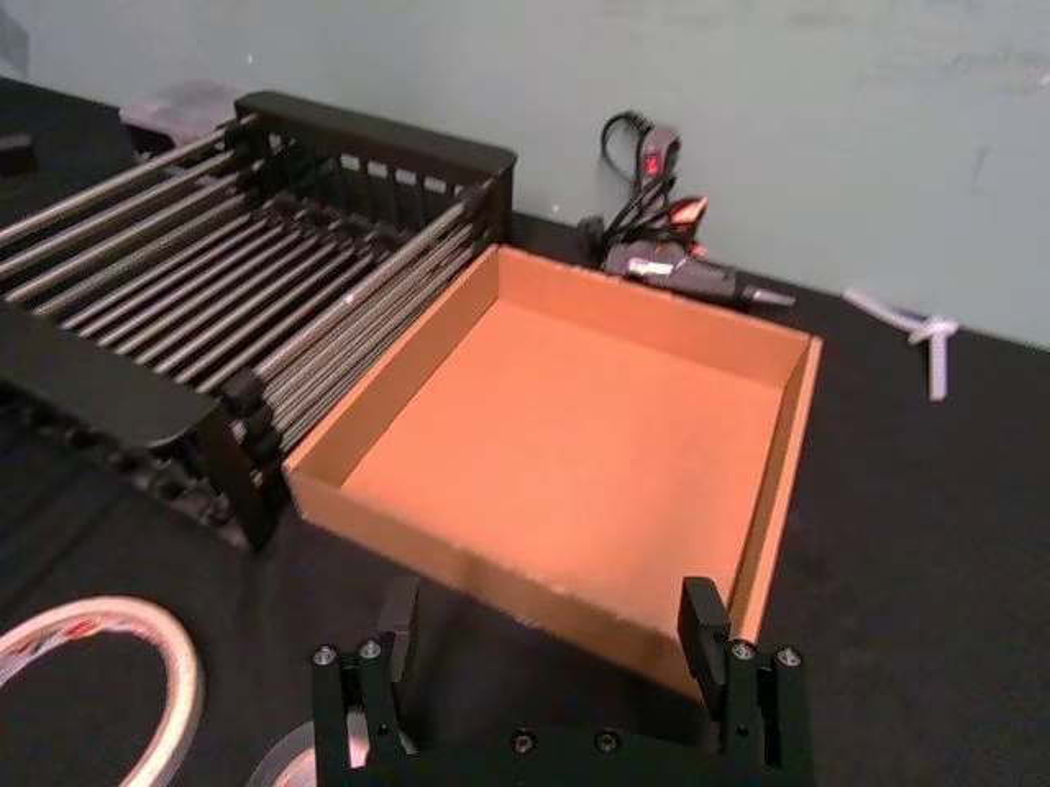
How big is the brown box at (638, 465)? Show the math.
True size ~ 20.2 cm
Edges: (385, 353), (781, 529)
Size in pixels = sqrt((781 - 385)**2 + (529 - 353)**2) = 433 px
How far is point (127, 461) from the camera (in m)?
0.313
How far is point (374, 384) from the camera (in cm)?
31.9
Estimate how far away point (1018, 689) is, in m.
0.255
